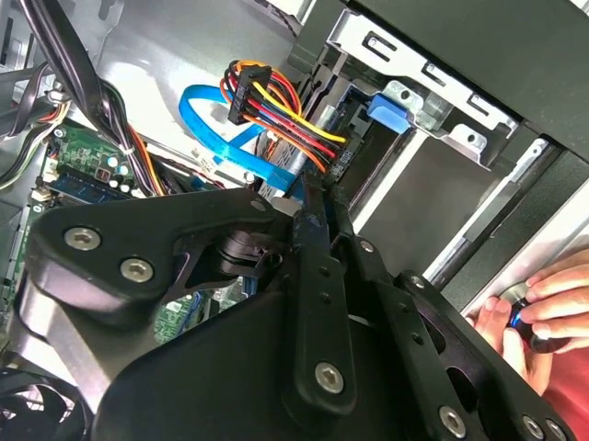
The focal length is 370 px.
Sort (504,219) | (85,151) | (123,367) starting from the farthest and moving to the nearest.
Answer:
(85,151), (504,219), (123,367)

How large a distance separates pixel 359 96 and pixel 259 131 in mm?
106

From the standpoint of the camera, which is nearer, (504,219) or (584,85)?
(584,85)

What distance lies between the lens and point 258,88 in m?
0.15

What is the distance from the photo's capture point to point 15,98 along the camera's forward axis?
21.0 centimetres

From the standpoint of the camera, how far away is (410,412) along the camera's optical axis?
0.07 metres

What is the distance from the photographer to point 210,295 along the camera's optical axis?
339mm

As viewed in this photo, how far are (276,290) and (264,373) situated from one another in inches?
1.08

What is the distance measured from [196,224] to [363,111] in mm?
92

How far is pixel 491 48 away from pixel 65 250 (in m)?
0.14

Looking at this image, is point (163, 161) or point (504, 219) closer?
point (504, 219)

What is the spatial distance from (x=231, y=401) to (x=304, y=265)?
4.0cm

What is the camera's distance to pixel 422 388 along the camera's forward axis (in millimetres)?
71

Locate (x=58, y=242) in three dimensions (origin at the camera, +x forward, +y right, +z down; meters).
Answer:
(0.069, -0.045, 0.005)

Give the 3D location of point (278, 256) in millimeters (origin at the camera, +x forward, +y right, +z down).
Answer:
(119, -5, 13)

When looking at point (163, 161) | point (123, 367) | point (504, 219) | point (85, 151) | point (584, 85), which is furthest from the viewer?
point (85, 151)

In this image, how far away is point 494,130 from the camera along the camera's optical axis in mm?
147

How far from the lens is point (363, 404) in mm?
72

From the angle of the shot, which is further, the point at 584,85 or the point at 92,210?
the point at 584,85

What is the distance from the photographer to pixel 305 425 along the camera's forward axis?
0.06 meters

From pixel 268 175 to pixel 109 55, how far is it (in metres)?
0.19

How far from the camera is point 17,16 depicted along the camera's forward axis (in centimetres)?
21.3

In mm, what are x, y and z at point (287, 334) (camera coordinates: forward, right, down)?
(77, -1, 25)
